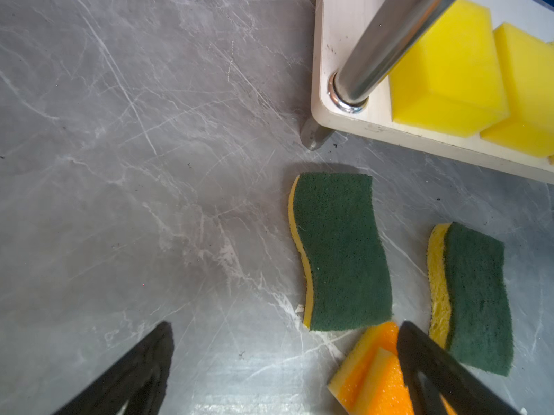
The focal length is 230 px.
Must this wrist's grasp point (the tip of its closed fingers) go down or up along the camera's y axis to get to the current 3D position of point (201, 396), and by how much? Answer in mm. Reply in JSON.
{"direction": "down", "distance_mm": 69}

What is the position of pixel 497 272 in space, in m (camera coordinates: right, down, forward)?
(0.207, 0.057, 0.211)

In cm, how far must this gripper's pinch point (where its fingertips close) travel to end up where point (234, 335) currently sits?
9.2

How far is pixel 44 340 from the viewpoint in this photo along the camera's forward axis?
0.147 m

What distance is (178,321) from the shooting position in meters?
0.165

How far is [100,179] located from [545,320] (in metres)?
0.450

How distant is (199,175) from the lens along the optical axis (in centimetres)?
18.6

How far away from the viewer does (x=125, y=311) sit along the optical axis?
159 mm

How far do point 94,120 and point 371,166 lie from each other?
0.235 meters

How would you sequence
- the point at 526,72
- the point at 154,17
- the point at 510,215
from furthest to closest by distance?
the point at 510,215 → the point at 154,17 → the point at 526,72

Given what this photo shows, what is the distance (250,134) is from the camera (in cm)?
20.3

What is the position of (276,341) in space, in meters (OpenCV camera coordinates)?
(0.000, 0.094, 0.178)

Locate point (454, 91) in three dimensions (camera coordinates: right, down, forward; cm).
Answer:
(11.0, -6.7, 13.7)

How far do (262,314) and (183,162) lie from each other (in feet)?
0.413

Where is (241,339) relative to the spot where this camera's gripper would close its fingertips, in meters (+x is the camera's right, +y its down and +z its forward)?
(-0.029, 0.040, 0.077)

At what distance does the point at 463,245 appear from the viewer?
20.8 centimetres

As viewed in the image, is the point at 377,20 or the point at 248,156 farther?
the point at 248,156

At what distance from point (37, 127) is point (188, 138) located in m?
0.096

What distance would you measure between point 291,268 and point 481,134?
0.602 feet

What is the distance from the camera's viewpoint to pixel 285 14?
23.8 cm

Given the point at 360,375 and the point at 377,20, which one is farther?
the point at 360,375

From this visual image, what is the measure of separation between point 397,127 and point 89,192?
218 millimetres

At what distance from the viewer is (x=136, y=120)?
183mm

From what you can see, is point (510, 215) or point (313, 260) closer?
point (313, 260)

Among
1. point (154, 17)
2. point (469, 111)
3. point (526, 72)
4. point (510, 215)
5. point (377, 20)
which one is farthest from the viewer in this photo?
point (510, 215)

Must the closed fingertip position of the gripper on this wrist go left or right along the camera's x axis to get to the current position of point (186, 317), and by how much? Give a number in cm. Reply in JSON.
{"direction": "left", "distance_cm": 6.6}

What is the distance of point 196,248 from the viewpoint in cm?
17.6
